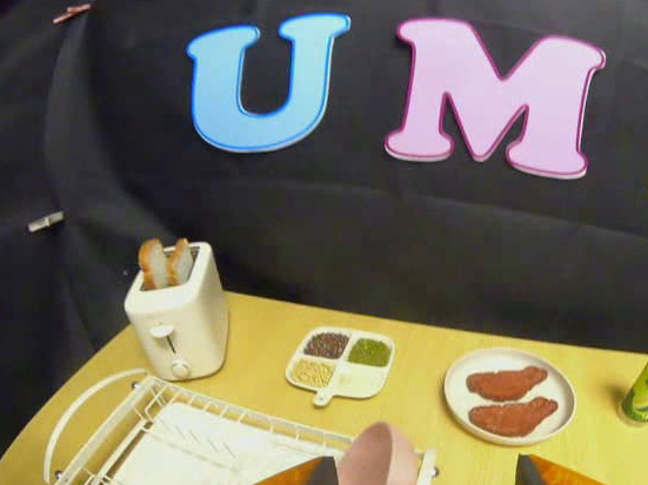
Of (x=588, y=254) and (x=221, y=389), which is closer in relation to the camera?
(x=221, y=389)

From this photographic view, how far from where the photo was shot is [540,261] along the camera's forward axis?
640 millimetres

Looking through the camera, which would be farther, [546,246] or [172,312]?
[546,246]

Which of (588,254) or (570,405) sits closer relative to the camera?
(570,405)

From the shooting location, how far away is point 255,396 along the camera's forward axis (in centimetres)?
52.3

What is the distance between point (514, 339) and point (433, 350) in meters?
0.153

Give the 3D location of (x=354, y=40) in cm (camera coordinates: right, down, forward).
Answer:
(2.1, -40.9, 59.2)

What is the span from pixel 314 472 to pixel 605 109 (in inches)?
28.26

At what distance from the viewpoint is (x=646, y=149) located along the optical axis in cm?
50.1

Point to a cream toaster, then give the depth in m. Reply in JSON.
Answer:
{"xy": [179, 321], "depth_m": 0.518}

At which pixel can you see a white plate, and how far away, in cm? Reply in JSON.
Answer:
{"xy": [508, 396], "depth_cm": 44.5}

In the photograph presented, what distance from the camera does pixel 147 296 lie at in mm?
532

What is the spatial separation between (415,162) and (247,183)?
0.323 meters

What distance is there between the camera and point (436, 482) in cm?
34.8

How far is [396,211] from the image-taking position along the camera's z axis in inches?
27.05

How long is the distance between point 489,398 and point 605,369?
241 millimetres

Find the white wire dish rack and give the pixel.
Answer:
(145, 433)

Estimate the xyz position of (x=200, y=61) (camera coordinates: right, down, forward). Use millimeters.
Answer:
(-278, -423, 672)

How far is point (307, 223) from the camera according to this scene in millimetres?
745

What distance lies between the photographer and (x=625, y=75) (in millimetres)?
466
